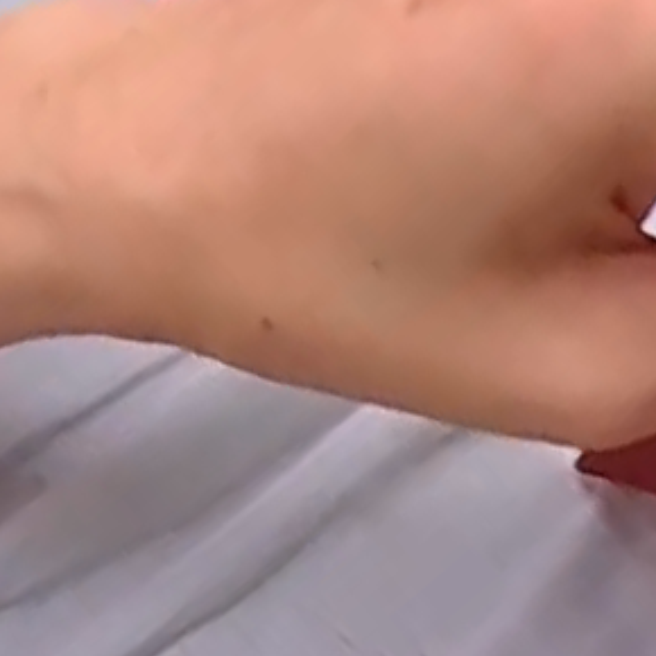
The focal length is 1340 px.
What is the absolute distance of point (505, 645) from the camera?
0.253 m

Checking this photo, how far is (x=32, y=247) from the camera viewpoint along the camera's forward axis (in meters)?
0.164

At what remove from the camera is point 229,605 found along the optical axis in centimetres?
25.6

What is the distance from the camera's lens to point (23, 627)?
25.1cm

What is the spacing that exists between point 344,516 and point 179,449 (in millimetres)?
34

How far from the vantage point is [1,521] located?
254 millimetres

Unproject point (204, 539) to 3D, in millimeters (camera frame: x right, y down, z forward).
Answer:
(-23, 39, 258)

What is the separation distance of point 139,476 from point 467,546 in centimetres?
6.3

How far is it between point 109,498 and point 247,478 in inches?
1.05

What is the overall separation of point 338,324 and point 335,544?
0.120 m

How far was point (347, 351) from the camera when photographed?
14.8 cm

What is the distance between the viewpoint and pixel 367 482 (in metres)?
0.261

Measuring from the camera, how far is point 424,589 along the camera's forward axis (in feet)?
0.841

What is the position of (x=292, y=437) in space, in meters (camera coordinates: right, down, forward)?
(-0.007, 0.021, 0.265)

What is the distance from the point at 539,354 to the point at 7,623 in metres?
0.145

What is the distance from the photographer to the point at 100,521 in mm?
255

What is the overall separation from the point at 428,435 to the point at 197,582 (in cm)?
5.1

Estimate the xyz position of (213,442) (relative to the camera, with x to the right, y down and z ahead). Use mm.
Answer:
(-22, 22, 261)
